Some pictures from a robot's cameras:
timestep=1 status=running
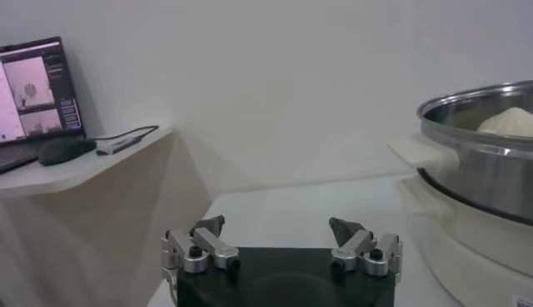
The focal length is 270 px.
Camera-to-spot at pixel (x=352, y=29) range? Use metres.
About 0.600 m.
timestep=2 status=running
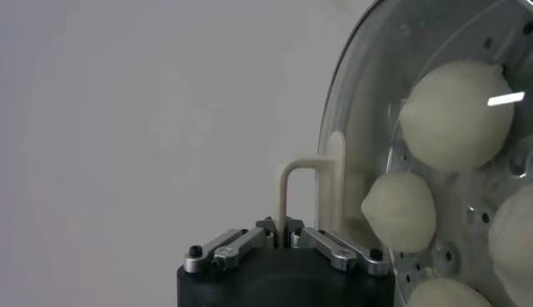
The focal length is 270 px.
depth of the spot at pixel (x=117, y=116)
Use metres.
About 0.507 m.
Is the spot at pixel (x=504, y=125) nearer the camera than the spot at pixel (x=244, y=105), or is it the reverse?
The spot at pixel (x=504, y=125).
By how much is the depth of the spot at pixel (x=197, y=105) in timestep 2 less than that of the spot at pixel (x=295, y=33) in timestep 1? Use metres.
0.112 m.
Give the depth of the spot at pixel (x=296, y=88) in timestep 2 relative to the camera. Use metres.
About 0.513 m.
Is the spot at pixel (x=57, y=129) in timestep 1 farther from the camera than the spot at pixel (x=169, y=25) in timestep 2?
Yes.
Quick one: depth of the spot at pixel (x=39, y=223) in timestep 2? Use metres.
About 0.512 m.
